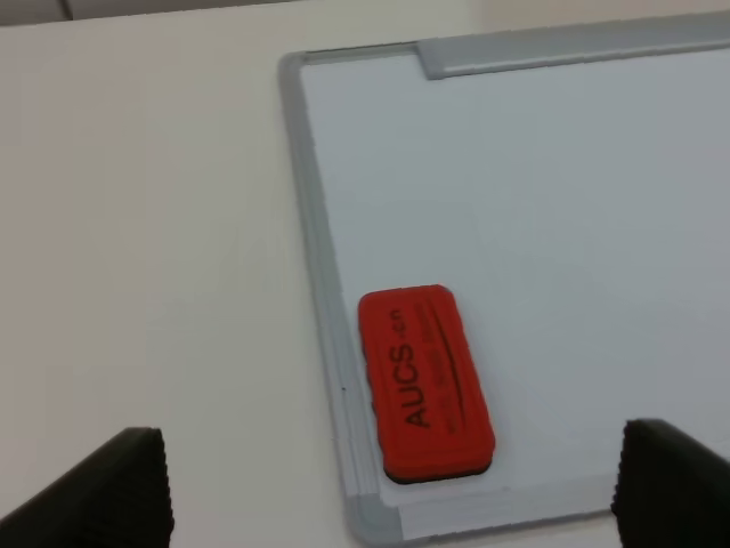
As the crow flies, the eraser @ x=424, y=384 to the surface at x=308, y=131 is 240 mm.
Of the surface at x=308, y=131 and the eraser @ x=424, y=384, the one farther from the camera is the surface at x=308, y=131.
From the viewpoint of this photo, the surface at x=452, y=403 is 367 mm away.
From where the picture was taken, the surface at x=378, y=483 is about 359 mm away.
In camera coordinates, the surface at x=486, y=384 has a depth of 399 mm.
